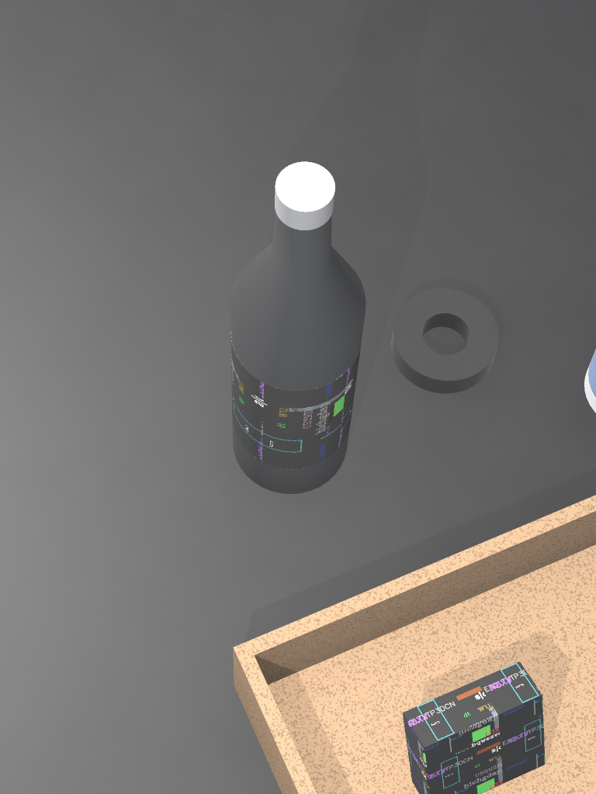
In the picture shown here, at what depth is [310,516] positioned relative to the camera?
3.483 ft

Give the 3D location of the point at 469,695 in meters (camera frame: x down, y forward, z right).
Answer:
(0.172, 0.939, 0.098)

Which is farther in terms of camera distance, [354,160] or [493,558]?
[354,160]

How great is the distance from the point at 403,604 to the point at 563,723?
12.6cm

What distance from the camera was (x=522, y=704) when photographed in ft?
3.05

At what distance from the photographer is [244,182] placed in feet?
3.86

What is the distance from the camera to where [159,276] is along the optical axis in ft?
3.74

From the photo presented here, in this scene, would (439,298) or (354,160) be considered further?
(354,160)

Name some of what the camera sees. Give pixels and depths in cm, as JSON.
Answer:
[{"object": "box", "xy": [476, 734], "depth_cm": 93.1}]

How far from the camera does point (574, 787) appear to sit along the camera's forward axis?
0.98 m

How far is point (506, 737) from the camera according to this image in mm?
945

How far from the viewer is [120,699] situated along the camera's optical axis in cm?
100.4

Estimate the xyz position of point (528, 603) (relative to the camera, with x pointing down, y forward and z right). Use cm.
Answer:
(13.1, 103.6, 14.6)

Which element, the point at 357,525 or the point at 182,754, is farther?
the point at 357,525

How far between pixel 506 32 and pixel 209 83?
0.23 metres

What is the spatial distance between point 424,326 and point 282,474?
0.505 ft

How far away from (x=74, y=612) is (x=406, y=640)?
20.9cm

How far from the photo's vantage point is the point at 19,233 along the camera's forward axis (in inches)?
45.32
